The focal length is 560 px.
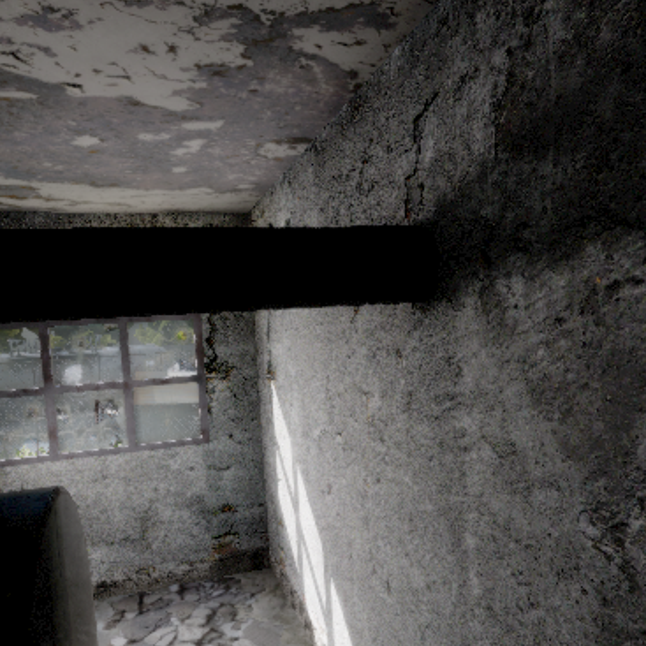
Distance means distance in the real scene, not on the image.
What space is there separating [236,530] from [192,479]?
134cm

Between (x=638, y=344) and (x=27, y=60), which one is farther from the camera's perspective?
(x=27, y=60)

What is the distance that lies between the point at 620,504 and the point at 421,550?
230 cm

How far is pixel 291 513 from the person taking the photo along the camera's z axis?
888 centimetres

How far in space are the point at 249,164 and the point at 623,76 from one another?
564 centimetres

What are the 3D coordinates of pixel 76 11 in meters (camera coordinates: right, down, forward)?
(-1.64, -2.04, 3.84)

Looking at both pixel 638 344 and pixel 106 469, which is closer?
pixel 638 344

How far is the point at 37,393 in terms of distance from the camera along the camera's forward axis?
31.5ft

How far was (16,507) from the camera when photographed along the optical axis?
3.36m

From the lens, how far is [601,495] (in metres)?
2.76

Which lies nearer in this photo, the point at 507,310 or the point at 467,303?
the point at 507,310

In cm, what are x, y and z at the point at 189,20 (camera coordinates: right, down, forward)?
(-94, -208, 405)

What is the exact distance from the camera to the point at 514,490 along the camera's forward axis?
11.2 feet

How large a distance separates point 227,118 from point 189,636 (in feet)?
24.1

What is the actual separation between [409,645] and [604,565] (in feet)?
9.29

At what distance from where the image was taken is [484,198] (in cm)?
360

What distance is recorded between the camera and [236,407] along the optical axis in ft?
34.9

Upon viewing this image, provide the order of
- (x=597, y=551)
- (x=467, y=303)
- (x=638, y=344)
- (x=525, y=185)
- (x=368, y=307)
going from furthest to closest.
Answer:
(x=368, y=307) > (x=467, y=303) > (x=525, y=185) > (x=597, y=551) > (x=638, y=344)

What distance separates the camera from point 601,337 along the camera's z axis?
108 inches

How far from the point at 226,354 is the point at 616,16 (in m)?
8.79

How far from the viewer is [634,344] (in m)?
2.56

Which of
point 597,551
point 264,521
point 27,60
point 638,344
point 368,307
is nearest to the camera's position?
point 638,344

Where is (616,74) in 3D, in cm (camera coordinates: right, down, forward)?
(131, -109, 262)
